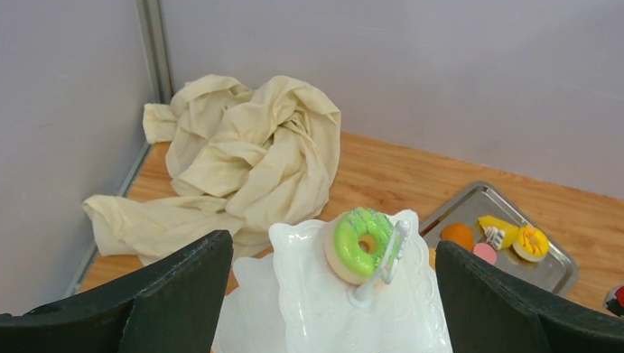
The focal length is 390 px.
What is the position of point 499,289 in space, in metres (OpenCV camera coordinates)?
(0.045, 0.027, 0.090)

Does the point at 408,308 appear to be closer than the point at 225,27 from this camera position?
Yes

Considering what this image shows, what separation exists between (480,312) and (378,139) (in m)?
0.727

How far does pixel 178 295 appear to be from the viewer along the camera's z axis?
3.98 inches

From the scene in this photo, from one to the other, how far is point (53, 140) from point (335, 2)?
428 millimetres

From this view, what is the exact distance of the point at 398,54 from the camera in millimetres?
652

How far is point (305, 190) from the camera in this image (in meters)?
0.581

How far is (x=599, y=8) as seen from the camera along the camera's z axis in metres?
0.540

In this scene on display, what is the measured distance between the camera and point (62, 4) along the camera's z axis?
1.514 feet

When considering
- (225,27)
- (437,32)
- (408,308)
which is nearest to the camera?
(408,308)

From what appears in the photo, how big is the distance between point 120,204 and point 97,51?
0.706 feet

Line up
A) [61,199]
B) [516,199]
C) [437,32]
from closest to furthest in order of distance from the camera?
1. [61,199]
2. [437,32]
3. [516,199]

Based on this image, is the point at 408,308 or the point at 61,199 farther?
the point at 61,199

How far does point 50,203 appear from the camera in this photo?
0.505 metres

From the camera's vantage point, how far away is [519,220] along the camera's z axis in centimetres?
73.9

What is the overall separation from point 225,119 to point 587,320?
596 millimetres

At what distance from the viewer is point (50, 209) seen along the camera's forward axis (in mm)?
507

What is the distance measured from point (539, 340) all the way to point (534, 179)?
0.878 m

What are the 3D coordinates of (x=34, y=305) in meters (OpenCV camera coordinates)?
(-0.356, 0.167, 0.510)

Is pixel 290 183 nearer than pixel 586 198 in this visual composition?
Yes

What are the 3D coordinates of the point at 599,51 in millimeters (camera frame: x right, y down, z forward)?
(449, -195, 588)

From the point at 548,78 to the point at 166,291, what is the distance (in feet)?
2.364

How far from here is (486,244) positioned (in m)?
0.689
